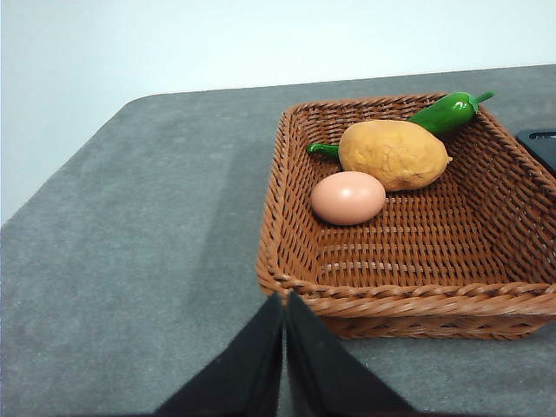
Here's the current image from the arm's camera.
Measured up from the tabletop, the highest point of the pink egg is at 0.052 m.
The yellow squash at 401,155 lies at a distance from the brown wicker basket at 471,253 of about 0.093 m.
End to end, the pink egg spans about 0.058 m.
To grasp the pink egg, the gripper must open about 0.041 m.
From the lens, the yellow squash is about 0.322 m away.
